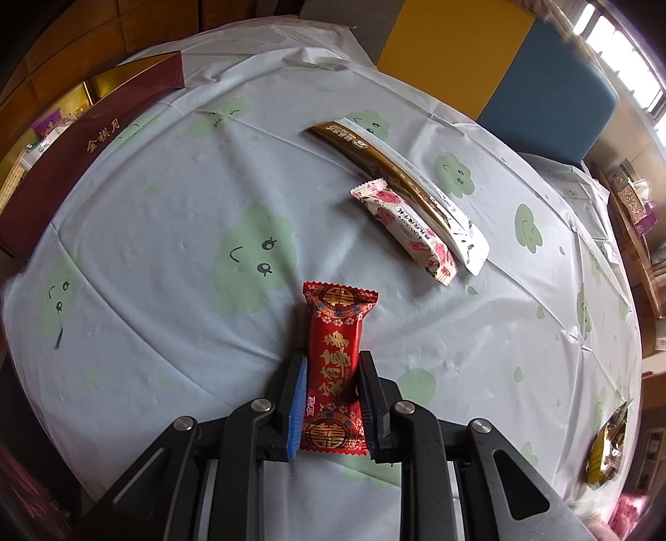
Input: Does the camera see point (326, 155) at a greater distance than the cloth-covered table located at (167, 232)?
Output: Yep
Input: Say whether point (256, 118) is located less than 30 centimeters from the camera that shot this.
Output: Yep
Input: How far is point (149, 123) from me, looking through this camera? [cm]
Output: Its depth is about 16.4 centimeters.
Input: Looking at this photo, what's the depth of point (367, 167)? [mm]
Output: About 173 millimeters from the camera.
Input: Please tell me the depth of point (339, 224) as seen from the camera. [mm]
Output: It's 154 millimeters away.
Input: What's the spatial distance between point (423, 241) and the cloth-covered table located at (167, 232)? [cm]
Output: Somewhere around 15.5 centimeters.
